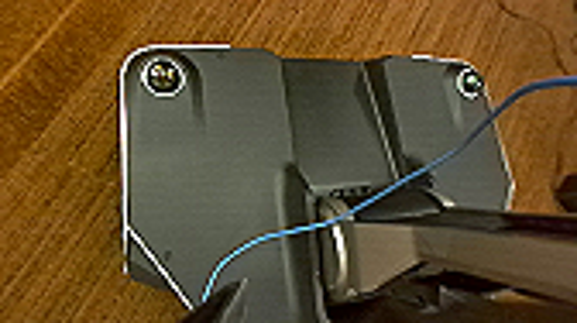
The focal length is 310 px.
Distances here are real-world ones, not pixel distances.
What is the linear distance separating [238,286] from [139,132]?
347 mm

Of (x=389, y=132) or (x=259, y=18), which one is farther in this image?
(x=259, y=18)

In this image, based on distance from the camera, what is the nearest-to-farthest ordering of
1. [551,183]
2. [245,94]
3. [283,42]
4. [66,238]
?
[245,94], [66,238], [283,42], [551,183]

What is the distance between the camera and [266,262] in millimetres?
397

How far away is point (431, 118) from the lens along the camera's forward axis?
21.72 inches

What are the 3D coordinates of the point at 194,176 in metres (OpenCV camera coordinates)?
(-0.123, 0.020, 0.408)

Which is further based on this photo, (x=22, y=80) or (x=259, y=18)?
(x=259, y=18)

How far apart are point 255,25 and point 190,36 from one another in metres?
0.16

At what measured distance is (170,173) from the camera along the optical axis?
0.40m

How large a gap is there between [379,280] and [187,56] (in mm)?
379

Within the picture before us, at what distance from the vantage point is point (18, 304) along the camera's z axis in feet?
1.89

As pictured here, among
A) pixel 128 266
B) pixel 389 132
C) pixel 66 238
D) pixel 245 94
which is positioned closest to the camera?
pixel 128 266

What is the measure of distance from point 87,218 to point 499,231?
2.279 feet

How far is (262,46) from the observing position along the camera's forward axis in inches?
29.91

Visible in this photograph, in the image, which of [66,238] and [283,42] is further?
[283,42]

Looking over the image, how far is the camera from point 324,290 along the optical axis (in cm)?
37.8

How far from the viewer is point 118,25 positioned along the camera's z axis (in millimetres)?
691

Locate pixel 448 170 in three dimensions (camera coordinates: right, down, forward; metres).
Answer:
(0.276, 0.015, 0.538)

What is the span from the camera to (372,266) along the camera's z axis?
0.33 m

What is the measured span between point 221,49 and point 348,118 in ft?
0.77

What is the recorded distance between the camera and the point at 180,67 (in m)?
0.43

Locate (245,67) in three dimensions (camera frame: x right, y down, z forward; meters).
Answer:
(-0.064, -0.141, 0.464)

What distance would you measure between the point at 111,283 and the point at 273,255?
42.8cm
